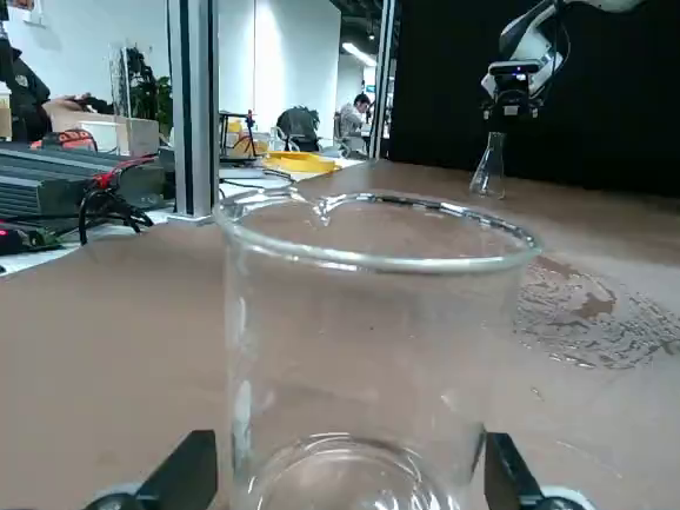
How far apart are the jaw tips and the liquid at (337, 497)? Tell me briefly. About 2.4cm straight-line.
